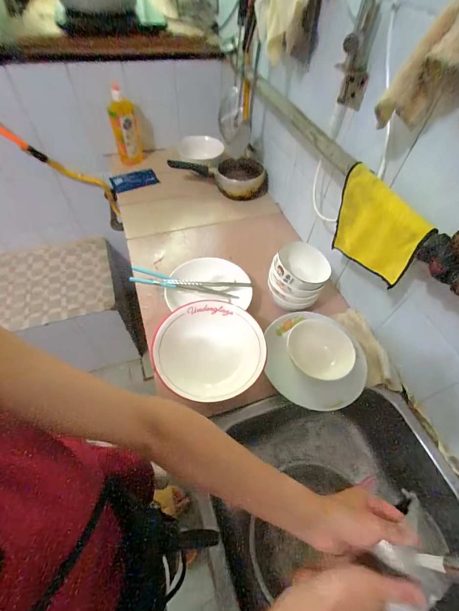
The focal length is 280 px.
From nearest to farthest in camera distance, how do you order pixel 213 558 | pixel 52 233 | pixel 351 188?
pixel 213 558 < pixel 351 188 < pixel 52 233

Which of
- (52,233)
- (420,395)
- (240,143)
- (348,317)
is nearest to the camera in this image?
(420,395)

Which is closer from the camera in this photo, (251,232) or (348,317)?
(348,317)

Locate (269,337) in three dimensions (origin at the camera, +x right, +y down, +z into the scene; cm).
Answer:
(8.4, 6.7, 59.1)

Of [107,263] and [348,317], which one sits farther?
[107,263]

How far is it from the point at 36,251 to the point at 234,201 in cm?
87.0

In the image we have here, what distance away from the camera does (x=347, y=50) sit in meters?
0.422

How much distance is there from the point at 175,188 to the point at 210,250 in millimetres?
337

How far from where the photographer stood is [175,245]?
772 millimetres

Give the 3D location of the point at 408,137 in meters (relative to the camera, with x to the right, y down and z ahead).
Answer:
(0.256, -0.241, 0.400)

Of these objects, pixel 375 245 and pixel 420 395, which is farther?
pixel 420 395

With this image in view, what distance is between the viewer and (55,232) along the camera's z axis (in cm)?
114.2

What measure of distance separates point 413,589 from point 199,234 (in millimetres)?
733

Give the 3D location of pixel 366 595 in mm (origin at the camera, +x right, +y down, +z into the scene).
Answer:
(131, 278, 268)

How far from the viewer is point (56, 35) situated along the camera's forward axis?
75.8 centimetres

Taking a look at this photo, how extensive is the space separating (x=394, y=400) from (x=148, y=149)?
103.7 centimetres

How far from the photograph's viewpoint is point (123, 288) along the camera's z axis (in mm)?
1112

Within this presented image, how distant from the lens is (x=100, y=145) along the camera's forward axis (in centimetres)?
90.7

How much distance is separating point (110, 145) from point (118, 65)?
21.1 centimetres

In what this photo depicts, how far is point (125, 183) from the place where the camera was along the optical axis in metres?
0.922

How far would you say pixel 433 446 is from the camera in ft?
1.599

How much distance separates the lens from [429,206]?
0.441m

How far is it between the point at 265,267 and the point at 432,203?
42.3cm
